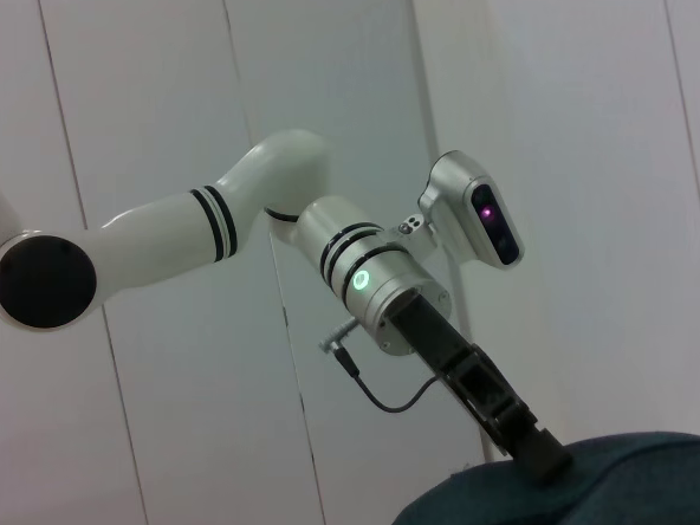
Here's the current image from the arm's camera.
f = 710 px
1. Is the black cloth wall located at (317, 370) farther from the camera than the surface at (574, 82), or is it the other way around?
Black cloth wall not found.
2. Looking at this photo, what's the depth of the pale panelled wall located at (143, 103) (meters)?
1.42
